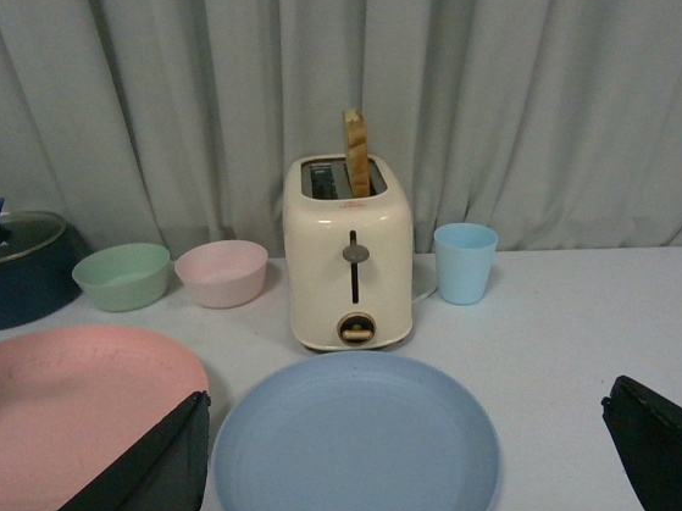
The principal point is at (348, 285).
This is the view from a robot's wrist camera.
[request] quick one: x, y, z of the toaster from the camera in millimeters? axes x right, y up, z backward.
[reply] (1, 36, -450)
